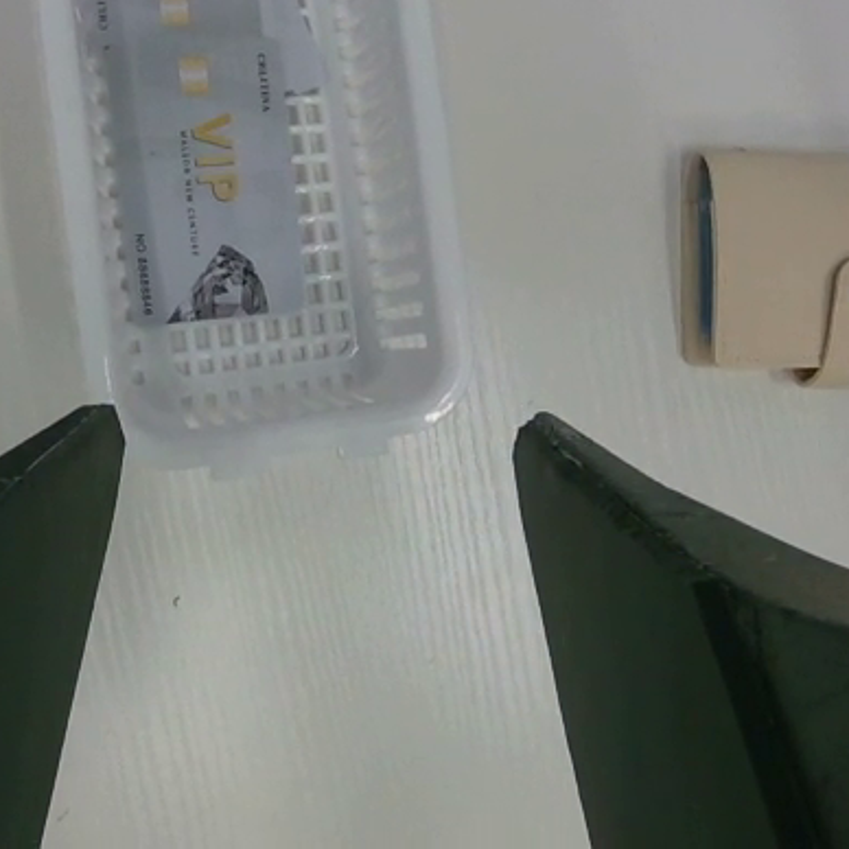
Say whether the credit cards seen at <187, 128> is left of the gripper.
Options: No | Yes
Yes
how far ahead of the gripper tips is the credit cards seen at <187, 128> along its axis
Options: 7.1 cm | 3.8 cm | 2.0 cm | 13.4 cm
13.4 cm
